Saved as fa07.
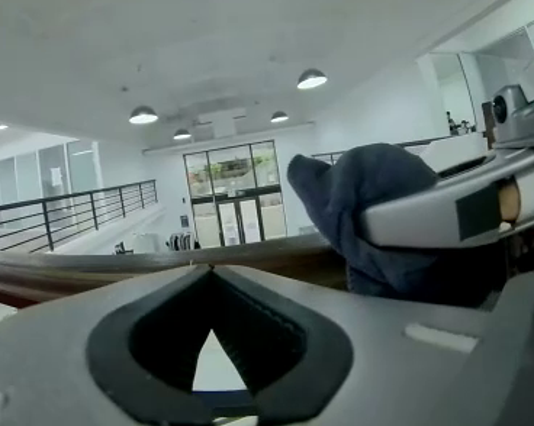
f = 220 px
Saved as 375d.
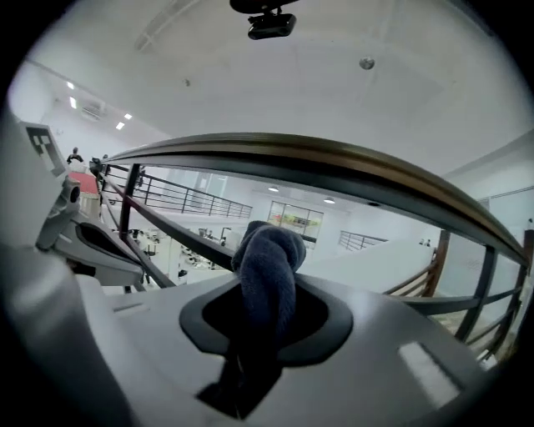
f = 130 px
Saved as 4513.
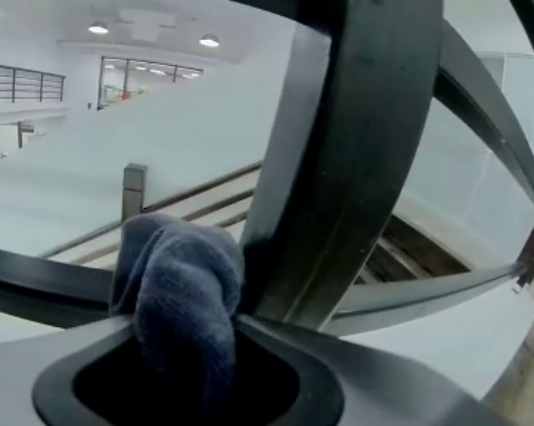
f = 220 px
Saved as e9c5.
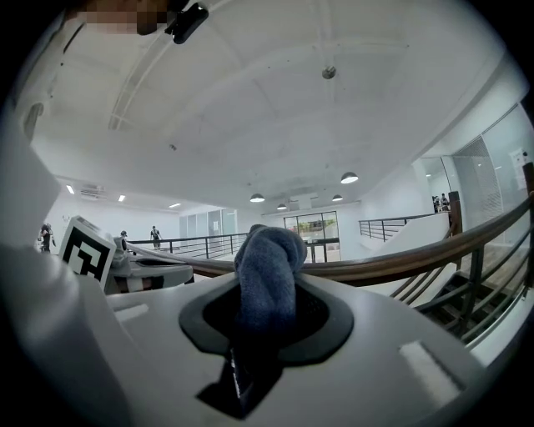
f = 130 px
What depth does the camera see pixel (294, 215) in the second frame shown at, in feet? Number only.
26.6
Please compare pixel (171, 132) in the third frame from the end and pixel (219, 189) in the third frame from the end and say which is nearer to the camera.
pixel (171, 132) in the third frame from the end
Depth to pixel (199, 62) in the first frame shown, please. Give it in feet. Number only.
12.2
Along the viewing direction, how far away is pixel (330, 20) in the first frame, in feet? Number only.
10.5
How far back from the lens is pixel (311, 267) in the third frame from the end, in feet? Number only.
5.0
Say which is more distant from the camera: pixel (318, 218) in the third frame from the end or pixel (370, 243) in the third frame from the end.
pixel (318, 218) in the third frame from the end
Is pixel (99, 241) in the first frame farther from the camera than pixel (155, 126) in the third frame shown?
yes
